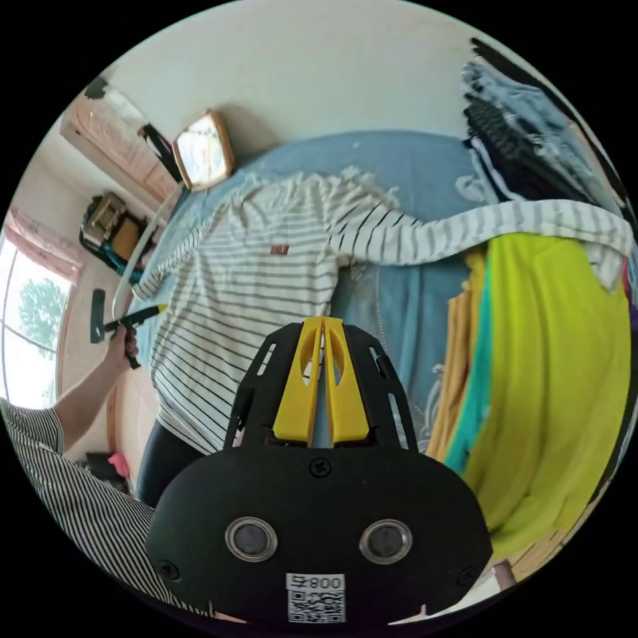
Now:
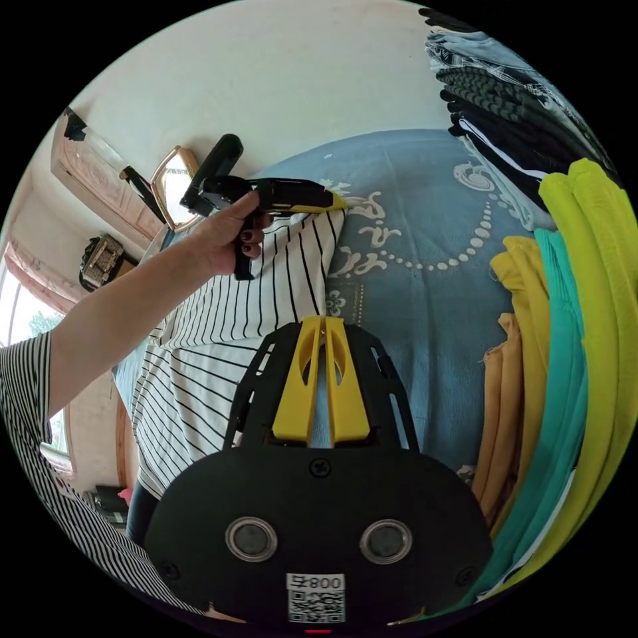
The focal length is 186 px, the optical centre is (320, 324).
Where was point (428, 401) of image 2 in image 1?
[416, 323]
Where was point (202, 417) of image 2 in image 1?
[247, 342]
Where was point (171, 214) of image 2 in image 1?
[189, 173]
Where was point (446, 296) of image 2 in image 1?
[432, 267]
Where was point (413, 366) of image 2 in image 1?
[408, 303]
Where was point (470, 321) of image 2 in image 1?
[445, 283]
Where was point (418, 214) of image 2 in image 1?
[422, 211]
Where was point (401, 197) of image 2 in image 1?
[412, 196]
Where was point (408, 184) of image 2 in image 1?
[419, 186]
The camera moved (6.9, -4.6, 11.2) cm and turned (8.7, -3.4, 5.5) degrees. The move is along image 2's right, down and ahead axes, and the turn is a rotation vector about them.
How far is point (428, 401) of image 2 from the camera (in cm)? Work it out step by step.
Match in image 1: (416, 323)
Lens distortion: too large to triangulate
Depth by eye ≈ 14.4 cm
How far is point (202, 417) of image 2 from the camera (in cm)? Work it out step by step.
Match in image 1: (247, 342)
Lens distortion: too large to triangulate
Depth by eye ≈ 24.0 cm
